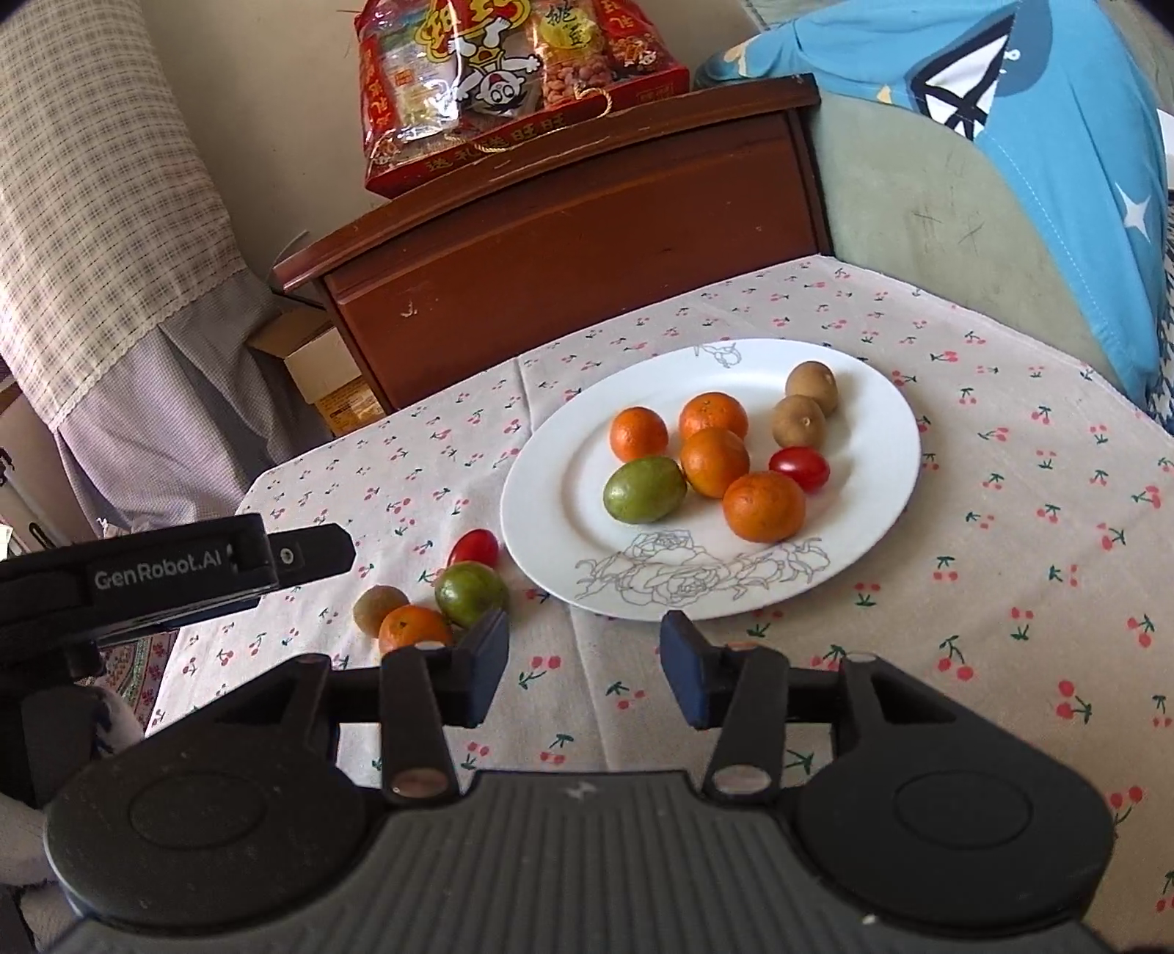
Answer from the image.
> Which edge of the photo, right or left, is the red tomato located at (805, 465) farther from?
left
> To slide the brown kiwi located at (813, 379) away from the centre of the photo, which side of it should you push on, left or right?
left
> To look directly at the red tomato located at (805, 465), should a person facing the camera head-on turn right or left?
left
